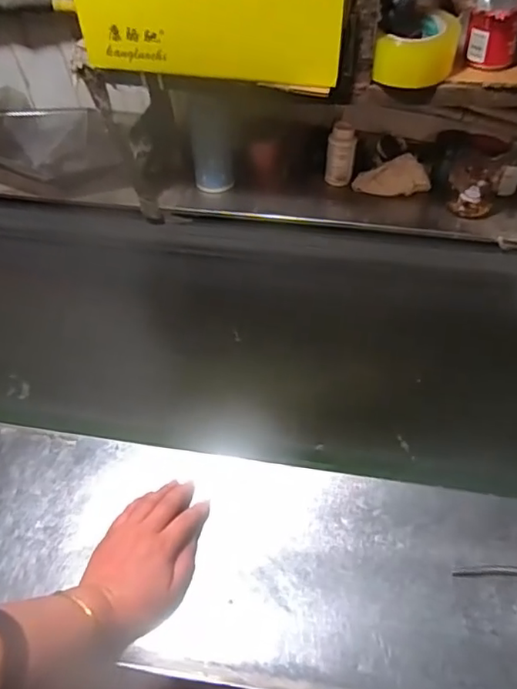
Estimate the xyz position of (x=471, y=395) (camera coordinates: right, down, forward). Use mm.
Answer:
(304, 73, 801)

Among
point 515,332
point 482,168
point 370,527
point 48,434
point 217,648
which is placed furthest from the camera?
point 482,168

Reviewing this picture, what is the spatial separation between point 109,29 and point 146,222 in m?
0.356

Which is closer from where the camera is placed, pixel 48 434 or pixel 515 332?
pixel 48 434

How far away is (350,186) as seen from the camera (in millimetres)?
1013

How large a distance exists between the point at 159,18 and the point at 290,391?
0.532m

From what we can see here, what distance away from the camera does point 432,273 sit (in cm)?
89.0

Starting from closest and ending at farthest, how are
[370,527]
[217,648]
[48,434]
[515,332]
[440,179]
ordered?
[217,648], [370,527], [48,434], [515,332], [440,179]

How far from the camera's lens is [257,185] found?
3.400ft

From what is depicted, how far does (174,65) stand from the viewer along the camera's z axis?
75.2cm

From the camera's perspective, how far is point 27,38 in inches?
43.09

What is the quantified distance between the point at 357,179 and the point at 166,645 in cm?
79.8

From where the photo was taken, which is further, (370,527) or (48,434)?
(48,434)

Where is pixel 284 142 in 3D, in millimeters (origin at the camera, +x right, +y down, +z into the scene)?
(49, -368, 1033)

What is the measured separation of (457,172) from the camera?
3.068 ft

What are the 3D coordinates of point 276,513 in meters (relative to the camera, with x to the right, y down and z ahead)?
(0.020, 0.183, 0.614)

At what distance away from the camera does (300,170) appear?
3.387 feet

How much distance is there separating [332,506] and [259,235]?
0.528 metres

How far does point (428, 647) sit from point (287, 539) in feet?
0.547

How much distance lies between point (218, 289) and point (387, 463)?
41.8 cm

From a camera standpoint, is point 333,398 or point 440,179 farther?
point 440,179

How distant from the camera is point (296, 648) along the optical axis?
529 millimetres

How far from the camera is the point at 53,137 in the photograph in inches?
44.48
